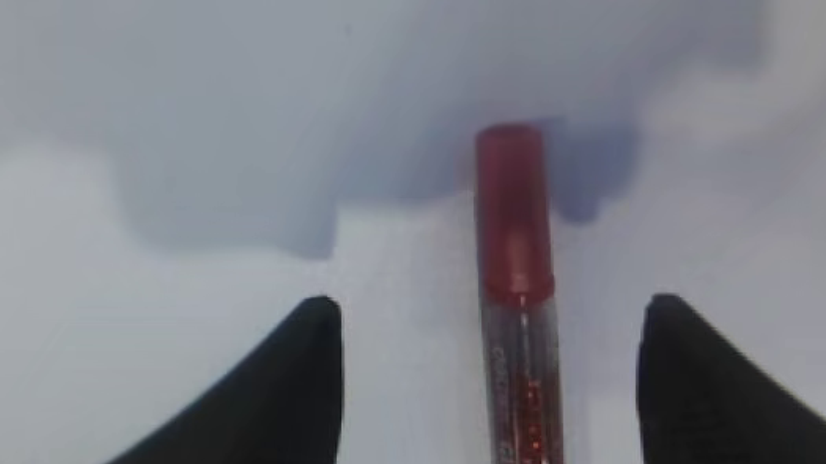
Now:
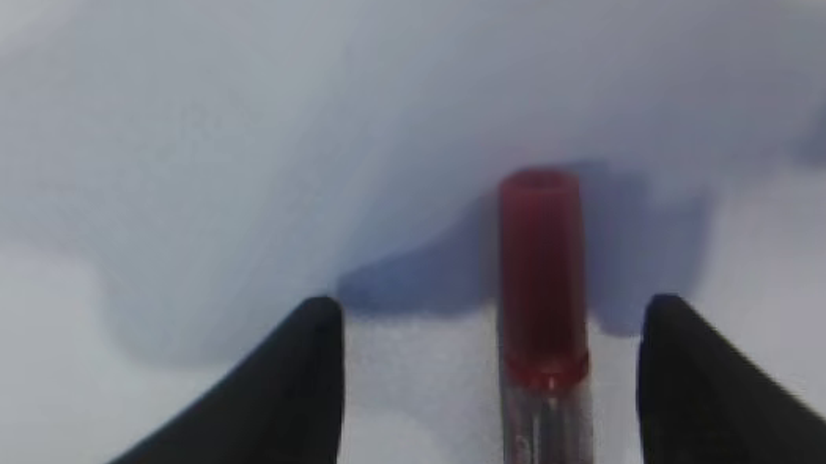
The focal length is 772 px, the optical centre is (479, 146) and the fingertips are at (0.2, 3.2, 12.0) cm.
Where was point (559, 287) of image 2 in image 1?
[526, 220]
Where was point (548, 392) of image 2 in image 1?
[520, 308]
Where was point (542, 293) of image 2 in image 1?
[512, 226]
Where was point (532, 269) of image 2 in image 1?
[503, 206]
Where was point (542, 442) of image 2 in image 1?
[515, 350]
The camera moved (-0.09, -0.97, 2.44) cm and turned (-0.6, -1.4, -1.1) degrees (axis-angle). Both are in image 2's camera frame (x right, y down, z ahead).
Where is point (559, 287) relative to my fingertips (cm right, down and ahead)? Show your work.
Same point in image 1: (526, 220)
Lens distortion: small
With the camera's turn undone = (526, 220) rotated by (0.6, 1.4, 1.1) degrees = (544, 213)
Disparity in y = 213 − 287 = -74 px
Pixels from centre = 213 − 146 = 67 px
Depth = (focal length × move down − pixels from centre × move ahead) ÷ disparity = (772 × (-0.97) − 67 × 2.44) ÷ (-74) = (-748.84 − 163.48) ÷ (-74) = -912.32 ÷ (-74) = 12.3 cm
Right of the camera = (x − centre x) × depth ÷ focal length = (559 − 479) × 12.3 ÷ 772 = 1.3 cm
Down from the camera = (y − centre y) × depth ÷ focal length = (287 − 146) × 12.3 ÷ 772 = 2.2 cm
Offset = (right, down, depth) − fingertips = (1.3, 2.2, 12.3) − (0.2, 3.2, 12.0) = (1.1, -1.0, 0.3) cm
Would closing now pinch that exact spot? maybe
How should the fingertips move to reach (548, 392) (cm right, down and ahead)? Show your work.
Same point in image 1: (520, 308)
Lens distortion: small
With the camera's turn undone = (520, 308) rotated by (0.6, 1.4, 1.1) degrees = (536, 301)
Disparity in y = 301 − 392 = -91 px
Pixels from centre = 301 − 146 = 155 px
Depth = (focal length × move down − pixels from centre × move ahead) ÷ disparity = (772 × (-0.97) − 155 × 2.44) ÷ (-91) = (-748.84 − 378.2) ÷ (-91) = -1127.04 ÷ (-91) = 12.4 cm
Right of the camera = (x − centre x) × depth ÷ focal length = (548 − 479) × 12.4 ÷ 772 = 1.1 cm
Down from the camera = (y − centre y) × depth ÷ focal length = (392 − 146) × 12.4 ÷ 772 = 4.0 cm
Offset = (right, down, depth) − fingertips = (1.1, 4.0, 12.4) − (0.2, 3.2, 12.0) = (0.9, 0.8, 0.4) cm
Would closing now pinch that exact spot? yes
